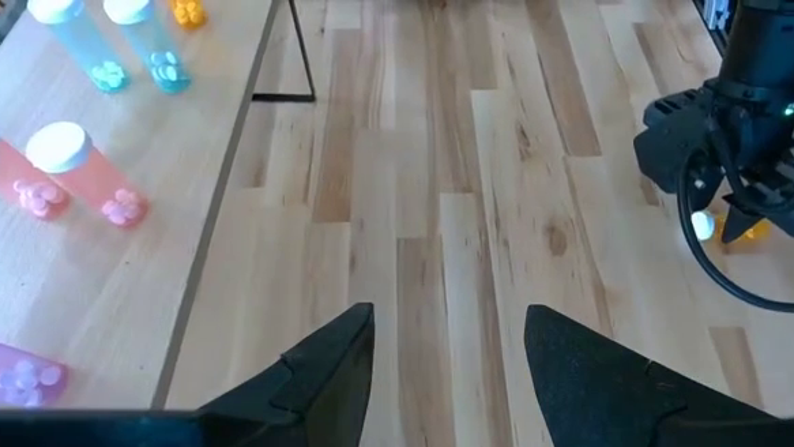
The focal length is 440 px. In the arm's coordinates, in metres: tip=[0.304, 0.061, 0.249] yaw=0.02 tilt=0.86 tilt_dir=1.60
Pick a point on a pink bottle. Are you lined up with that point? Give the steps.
Pink bottle: pixel (63, 154)
Where the gripper would land if it went straight down: (438, 441)
Offset right in the picture ≈ -0.181 m
Offset up in the picture ≈ 0.105 m
Picture right, in the arm's axes = (cos(yaw), sin(yaw)) = (cos(0.02), sin(0.02)) = (1.000, 0.020)
Picture up, in the arm's axes = (-sin(yaw), cos(yaw)) = (-0.020, 1.000)
Move = offset right × picture right + offset up × picture up = -0.181 × (1.000, 0.020) + 0.105 × (-0.020, 1.000) = (-0.183, 0.101) m
Goal = tip + move = (0.304, 0.061) + (-0.183, 0.101) = (0.121, 0.162) m
Distance to move = √((-0.183)² + 0.101²) = 0.209 m
Lined up (within 0.02 m)? 0.209 ≥ 0.02, so no
